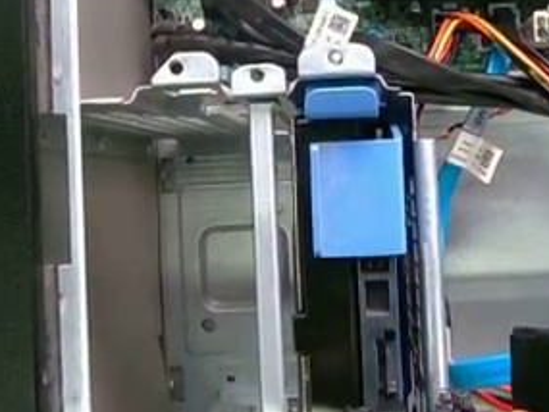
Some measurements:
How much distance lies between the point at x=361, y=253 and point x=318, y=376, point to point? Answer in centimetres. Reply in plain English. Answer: It's about 3.1 centimeters.
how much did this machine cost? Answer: can't tell from the photo
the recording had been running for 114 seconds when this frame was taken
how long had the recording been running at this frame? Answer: 114 seconds
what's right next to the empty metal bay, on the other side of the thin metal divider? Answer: a black slot with blue plastic parts
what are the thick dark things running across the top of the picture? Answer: black cables
